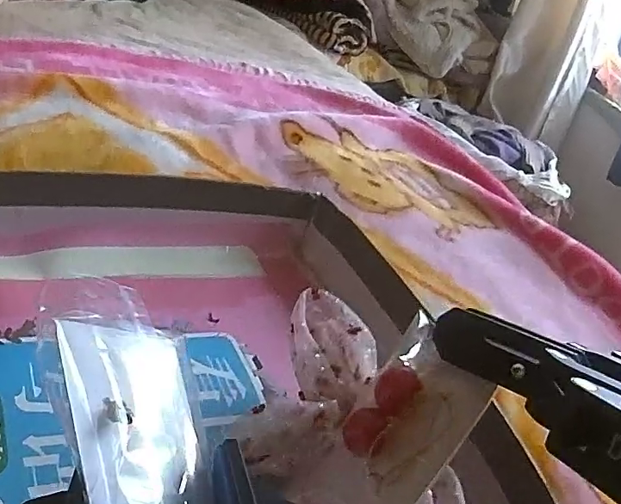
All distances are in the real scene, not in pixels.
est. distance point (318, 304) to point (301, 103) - 45 cm
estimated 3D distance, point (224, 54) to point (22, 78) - 44 cm
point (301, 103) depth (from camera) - 61 cm
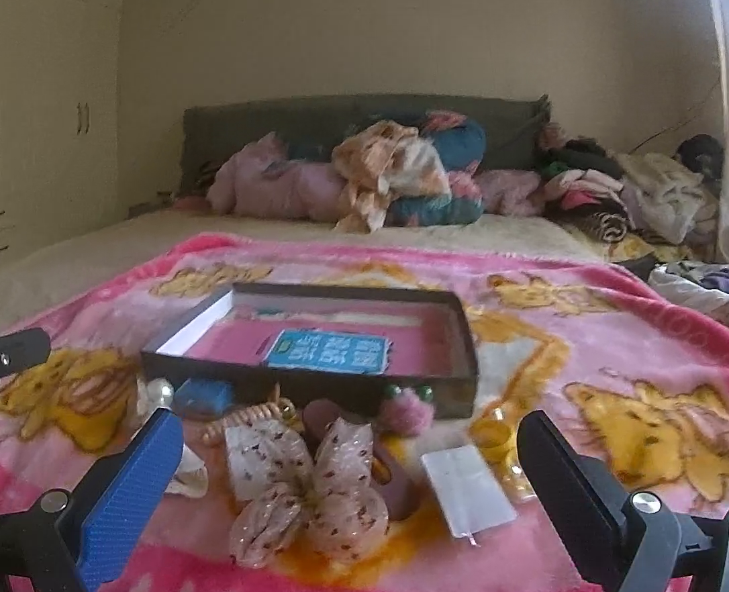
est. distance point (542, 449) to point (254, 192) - 162 cm
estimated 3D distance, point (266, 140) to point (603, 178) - 168 cm
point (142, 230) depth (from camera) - 137 cm
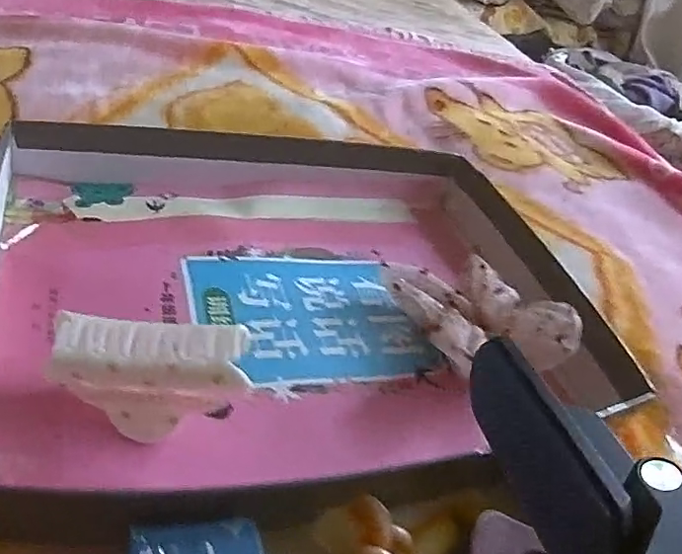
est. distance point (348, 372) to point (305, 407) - 3 cm
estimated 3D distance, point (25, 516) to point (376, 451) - 14 cm
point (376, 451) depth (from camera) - 25 cm
